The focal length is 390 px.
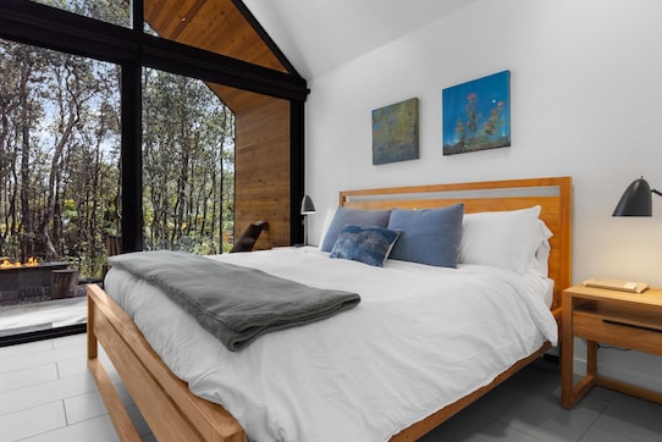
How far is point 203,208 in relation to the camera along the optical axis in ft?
13.7

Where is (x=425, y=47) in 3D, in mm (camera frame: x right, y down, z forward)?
(771, -1412, 3099)

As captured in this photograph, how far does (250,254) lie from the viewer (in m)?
2.94

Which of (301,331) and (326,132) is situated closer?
(301,331)

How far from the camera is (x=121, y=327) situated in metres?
1.70

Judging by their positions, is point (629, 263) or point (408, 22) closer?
point (629, 263)

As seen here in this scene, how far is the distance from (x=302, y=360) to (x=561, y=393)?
1.65 m

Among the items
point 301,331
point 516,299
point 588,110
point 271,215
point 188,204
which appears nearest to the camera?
point 301,331

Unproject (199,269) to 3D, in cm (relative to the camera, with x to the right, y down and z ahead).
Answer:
(-63, 23, 187)

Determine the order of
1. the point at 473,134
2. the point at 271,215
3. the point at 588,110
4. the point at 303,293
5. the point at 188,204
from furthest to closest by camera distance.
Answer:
the point at 271,215 > the point at 188,204 > the point at 473,134 > the point at 588,110 > the point at 303,293

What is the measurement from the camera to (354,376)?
109 cm

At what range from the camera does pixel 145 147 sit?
144 inches

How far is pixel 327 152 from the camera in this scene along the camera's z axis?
4.19 meters

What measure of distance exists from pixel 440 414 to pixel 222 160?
367cm

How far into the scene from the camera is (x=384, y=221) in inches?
108

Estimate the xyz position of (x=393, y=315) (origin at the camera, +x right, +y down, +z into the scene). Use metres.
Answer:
(0.22, 0.33, 1.33)

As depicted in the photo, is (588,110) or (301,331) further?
(588,110)

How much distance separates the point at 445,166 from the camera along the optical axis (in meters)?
3.00

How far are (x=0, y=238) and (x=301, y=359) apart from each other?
10.3 ft

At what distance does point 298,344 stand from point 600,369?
2113mm

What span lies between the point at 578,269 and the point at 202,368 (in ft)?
7.33

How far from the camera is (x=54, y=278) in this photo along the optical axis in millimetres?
3279

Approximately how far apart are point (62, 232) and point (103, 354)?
120 centimetres
